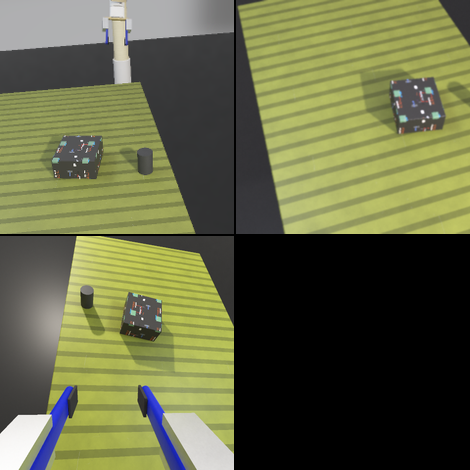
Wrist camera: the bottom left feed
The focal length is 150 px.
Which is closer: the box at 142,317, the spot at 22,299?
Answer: The nearer one is the box at 142,317.
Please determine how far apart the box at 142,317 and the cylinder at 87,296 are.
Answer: Estimated: 182 millimetres.
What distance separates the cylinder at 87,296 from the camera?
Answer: The depth is 454 millimetres.
